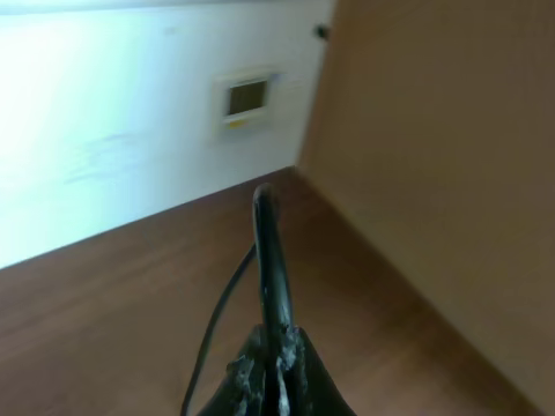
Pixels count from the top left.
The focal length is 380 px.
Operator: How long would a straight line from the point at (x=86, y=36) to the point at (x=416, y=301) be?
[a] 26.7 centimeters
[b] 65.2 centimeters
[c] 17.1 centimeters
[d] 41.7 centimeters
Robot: b
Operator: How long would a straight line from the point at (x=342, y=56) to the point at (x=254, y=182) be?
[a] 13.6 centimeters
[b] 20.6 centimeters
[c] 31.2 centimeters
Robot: c
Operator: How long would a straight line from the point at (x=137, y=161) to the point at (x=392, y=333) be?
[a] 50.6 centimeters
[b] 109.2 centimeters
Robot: a
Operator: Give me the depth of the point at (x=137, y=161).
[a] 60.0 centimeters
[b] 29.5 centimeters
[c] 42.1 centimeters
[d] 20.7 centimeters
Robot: a
